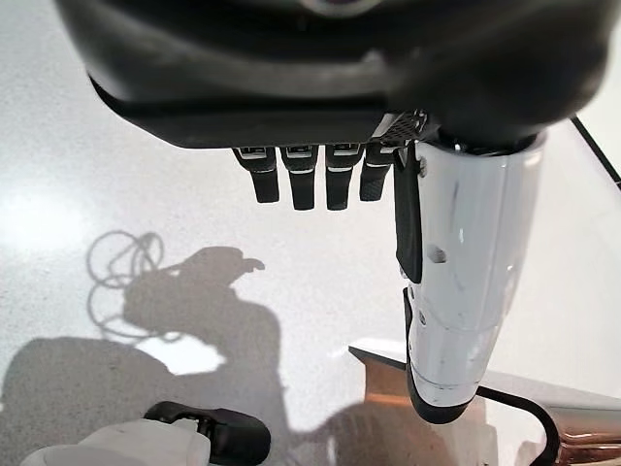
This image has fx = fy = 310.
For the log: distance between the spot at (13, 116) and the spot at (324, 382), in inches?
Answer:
Just about 26.9 inches.
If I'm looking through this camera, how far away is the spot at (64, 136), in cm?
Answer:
About 53.2 centimeters from the camera.
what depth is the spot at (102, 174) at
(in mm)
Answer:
Estimated at 533 millimeters.
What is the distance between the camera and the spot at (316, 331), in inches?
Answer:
Around 22.6 inches.
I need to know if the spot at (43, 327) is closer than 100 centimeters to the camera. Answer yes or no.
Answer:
yes
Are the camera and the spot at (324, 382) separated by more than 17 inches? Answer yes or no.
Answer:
yes
